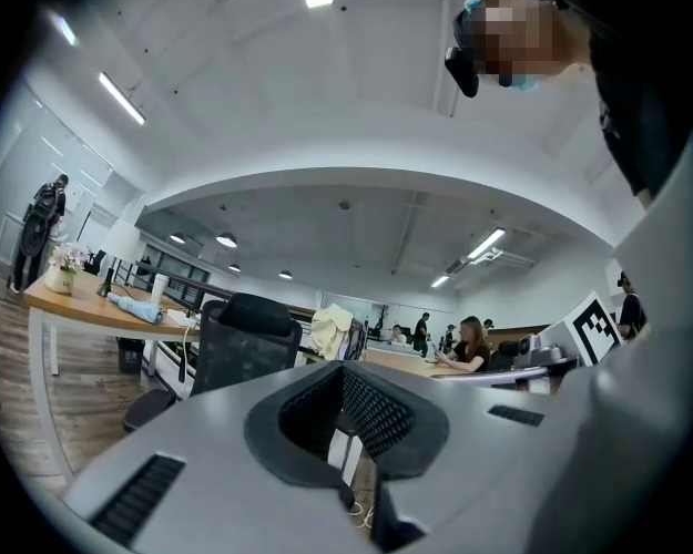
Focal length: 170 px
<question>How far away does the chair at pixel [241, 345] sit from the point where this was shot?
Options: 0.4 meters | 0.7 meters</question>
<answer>0.7 meters</answer>
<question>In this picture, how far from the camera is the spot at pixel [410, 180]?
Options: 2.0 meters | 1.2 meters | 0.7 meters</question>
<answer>1.2 meters</answer>
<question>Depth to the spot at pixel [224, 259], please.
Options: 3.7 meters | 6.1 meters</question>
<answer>6.1 meters</answer>
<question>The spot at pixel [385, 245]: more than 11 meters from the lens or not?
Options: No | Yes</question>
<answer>No</answer>
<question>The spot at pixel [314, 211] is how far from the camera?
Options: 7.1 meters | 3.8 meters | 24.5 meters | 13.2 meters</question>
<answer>3.8 meters</answer>
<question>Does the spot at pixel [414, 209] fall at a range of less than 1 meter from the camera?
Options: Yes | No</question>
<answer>No</answer>
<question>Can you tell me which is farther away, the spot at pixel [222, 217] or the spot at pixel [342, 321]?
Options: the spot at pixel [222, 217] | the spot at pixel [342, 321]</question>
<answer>the spot at pixel [222, 217]</answer>
